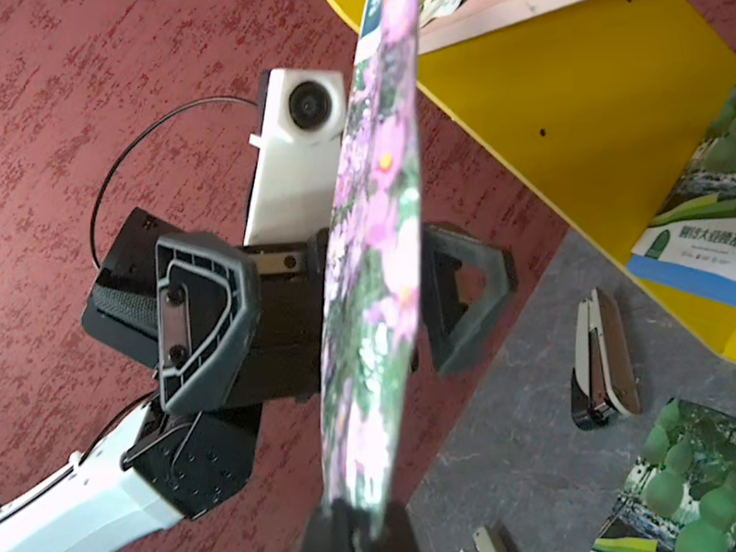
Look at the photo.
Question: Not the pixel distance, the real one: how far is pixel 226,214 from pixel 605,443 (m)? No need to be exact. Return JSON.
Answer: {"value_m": 0.50}

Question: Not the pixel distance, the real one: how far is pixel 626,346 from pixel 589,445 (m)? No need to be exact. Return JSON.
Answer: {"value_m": 0.11}

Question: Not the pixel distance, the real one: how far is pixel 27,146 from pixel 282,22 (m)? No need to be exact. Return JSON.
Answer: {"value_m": 0.34}

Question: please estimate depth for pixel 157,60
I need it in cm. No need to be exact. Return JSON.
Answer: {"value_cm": 74}

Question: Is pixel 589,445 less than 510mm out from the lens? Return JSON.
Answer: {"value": false}

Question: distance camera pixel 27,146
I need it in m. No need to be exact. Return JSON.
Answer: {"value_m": 0.71}

